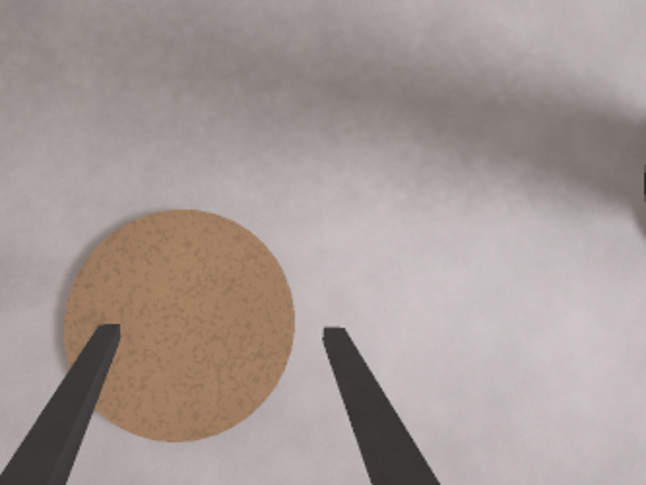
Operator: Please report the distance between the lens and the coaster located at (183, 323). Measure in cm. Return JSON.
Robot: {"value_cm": 17.6}
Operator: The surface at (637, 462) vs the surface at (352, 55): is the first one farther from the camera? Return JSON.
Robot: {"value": true}
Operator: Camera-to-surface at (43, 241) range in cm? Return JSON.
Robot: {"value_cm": 15.8}
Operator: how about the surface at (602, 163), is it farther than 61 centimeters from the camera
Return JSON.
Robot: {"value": false}
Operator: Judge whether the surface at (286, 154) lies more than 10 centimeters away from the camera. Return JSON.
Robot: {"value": true}
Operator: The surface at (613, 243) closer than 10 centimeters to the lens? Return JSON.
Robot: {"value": false}
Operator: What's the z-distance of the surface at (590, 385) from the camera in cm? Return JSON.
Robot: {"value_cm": 26.8}
